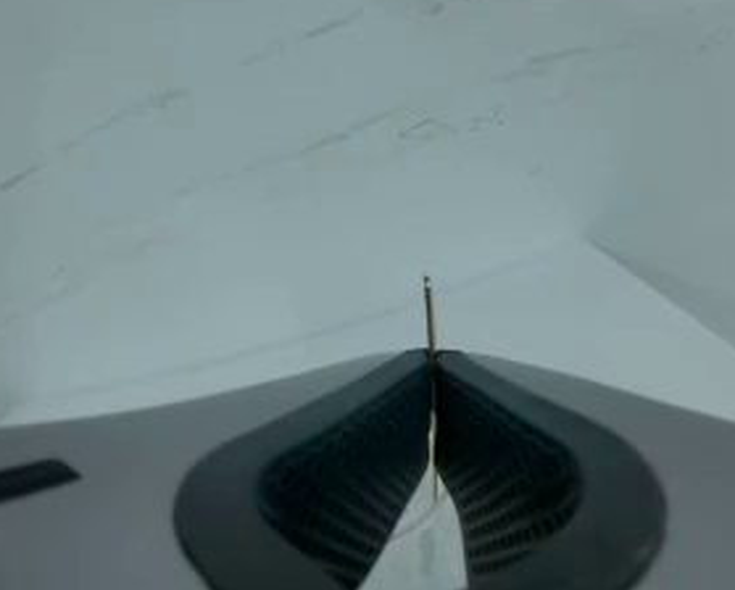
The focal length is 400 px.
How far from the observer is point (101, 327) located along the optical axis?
525mm

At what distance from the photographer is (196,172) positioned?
16.50 inches

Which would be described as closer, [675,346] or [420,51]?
[675,346]

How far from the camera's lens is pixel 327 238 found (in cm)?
44.1

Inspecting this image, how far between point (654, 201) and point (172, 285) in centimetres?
59.5

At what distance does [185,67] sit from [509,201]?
1.260 ft

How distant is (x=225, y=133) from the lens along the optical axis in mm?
397

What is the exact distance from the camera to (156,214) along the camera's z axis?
1.460ft

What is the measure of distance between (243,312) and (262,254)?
0.080 meters

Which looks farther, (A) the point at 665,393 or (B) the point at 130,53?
(B) the point at 130,53

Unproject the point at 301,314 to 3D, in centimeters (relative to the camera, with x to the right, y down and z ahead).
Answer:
(-7.7, 2.4, 48.6)

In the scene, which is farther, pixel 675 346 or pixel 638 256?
pixel 638 256

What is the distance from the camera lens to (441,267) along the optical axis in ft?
1.470

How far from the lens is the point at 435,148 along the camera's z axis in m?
0.388

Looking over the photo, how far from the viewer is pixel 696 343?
23.2 cm

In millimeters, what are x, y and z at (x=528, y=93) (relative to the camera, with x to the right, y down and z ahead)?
(167, -205, 354)

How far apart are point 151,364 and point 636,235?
645 mm

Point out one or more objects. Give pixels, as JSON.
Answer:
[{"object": "spoon", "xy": [428, 314]}]
